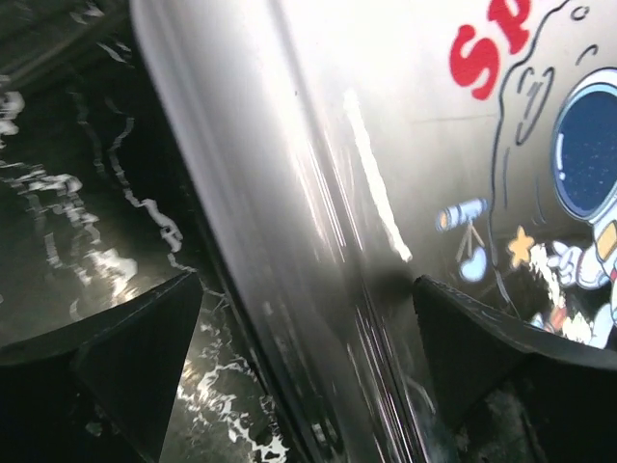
Prompt: Find the difference in distance from the camera, the point at 214,424 versus the point at 98,262. Give it in cm. Roughly is fine. Just the number.
Response: 6

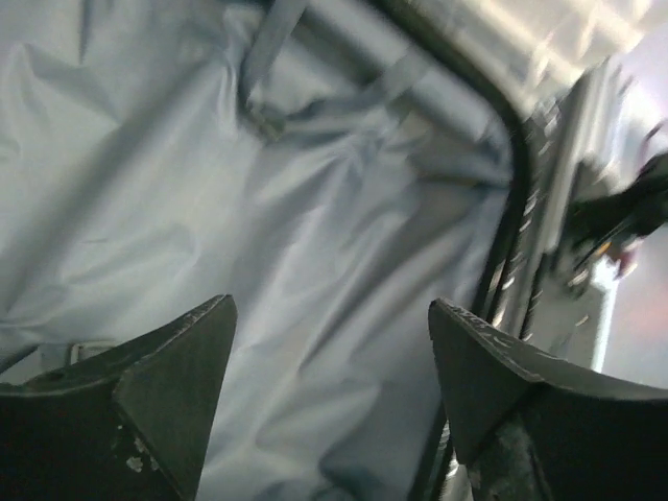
Prompt: Find the difference in distance from the camera, the point at 616,278 versus the point at 351,452. Give it in cm. Roughly is fine. Just the number.
Response: 25

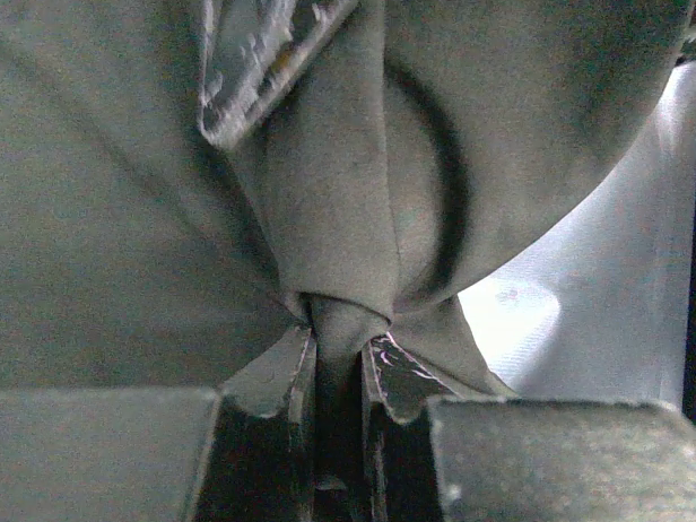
Prompt: Find the difference in distance from the camera, the point at 16,23 versus the point at 341,147. Give it in cm. Roughly is fine. Just the number.
Response: 5

